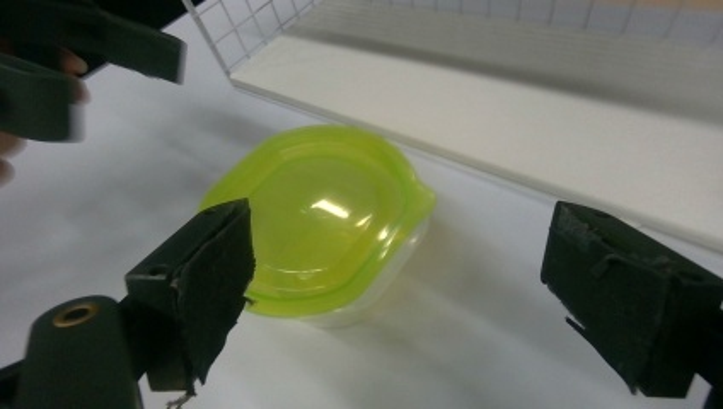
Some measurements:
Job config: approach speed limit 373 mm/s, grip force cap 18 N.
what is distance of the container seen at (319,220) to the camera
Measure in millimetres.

170 millimetres

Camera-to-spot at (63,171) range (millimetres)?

334 millimetres

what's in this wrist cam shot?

A food container with a translucent yellow-green lid sits on a white surface between dark gripper fingers, with a white wire-sided rack or basket behind it and another dark gripper at the upper left.

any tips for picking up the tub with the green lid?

Grip the sides gently, not the lid.

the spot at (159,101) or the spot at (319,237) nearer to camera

The spot at (319,237)

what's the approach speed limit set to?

373 mm/s

